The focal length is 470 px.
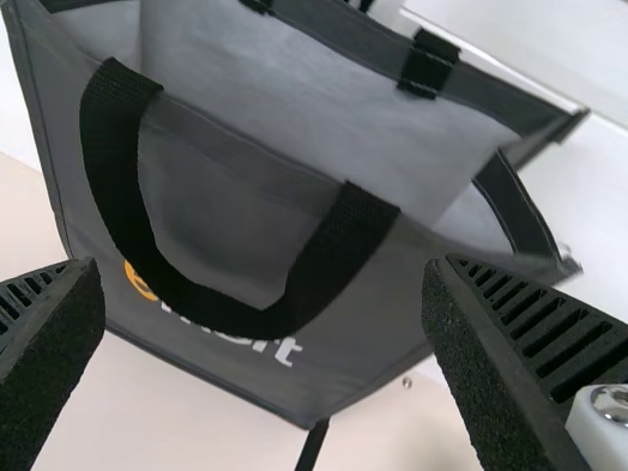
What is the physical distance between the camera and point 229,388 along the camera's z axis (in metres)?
0.521

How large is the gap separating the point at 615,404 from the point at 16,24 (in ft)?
0.912

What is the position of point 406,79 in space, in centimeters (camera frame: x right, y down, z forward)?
(5.6, -9.4, 28.7)

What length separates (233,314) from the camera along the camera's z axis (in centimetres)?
27.6

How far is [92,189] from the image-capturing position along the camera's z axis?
0.747 ft

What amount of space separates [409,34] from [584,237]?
8.18 inches

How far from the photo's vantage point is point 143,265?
26.3 cm

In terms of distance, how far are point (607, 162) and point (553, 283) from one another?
0.159 meters

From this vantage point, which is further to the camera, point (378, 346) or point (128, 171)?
point (378, 346)

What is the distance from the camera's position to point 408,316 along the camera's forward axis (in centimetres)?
26.9

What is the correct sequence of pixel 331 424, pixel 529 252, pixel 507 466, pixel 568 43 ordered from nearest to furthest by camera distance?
pixel 507 466, pixel 529 252, pixel 568 43, pixel 331 424

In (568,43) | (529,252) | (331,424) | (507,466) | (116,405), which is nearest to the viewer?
(507,466)

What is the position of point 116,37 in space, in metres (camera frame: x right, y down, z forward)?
(-0.117, -0.118, 0.275)

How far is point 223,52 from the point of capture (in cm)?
32.3

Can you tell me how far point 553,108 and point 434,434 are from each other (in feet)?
1.454

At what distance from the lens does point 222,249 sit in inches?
10.50

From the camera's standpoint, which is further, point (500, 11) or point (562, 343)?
point (500, 11)

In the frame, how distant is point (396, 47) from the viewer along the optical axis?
0.275 m

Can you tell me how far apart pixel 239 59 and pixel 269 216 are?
0.493 feet

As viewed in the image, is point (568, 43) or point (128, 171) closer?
point (128, 171)

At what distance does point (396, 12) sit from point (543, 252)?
17.7 cm

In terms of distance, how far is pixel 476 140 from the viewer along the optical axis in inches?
11.61

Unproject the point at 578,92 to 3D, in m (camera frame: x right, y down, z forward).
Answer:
(0.163, -0.088, 0.294)
